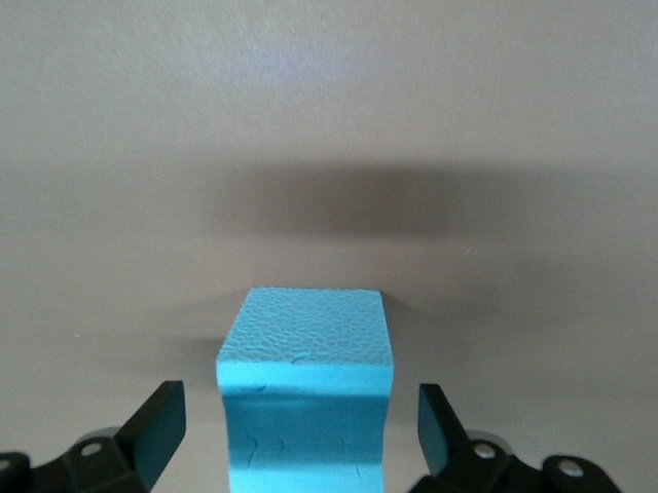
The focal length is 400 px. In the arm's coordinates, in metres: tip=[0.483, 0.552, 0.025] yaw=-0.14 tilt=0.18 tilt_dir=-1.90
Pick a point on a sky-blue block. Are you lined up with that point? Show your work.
Sky-blue block: pixel (304, 362)
Where the gripper would land: (305, 392)
Gap right in the image: about 0.002 m
Gap up in the image: about 0.028 m
Image right, in the arm's axes = (cos(yaw), sin(yaw)) = (cos(-0.14), sin(-0.14)) = (0.990, -0.140)
Image up, in the arm's axes = (-sin(yaw), cos(yaw)) = (0.140, 0.990)
Move = gap right * image right + gap up * image up = 0.002 * (0.990, -0.140) + 0.028 * (0.140, 0.990) = (0.006, 0.027) m
Target = tip + move = (0.483, 0.552) + (0.006, 0.027) = (0.489, 0.579) m
Distance to move = sqrt(0.006^2 + 0.027^2) = 0.028 m
Lined up (within 0.02 m)? 0.028 >= 0.02, so no
